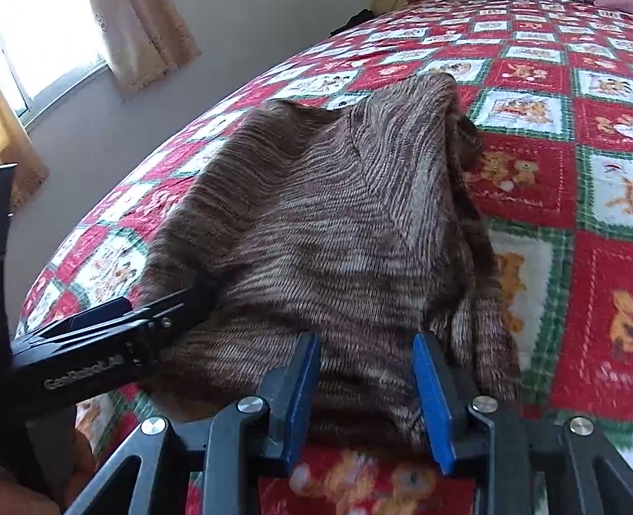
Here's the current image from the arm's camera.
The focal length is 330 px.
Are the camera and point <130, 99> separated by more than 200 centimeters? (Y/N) N
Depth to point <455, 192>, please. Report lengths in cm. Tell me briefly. Along the camera's viewing axis, point <455, 192> is 12.6 centimeters out.
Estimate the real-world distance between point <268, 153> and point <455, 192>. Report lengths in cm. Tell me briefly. Straight-line distance, point <268, 153> to point <455, 192>: 14.0 centimeters.
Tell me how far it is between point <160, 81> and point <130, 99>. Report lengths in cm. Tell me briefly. Point <130, 99> lies at a distance from point <160, 81> of about 15.8 centimeters.
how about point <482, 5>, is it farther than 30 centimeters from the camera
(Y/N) Y
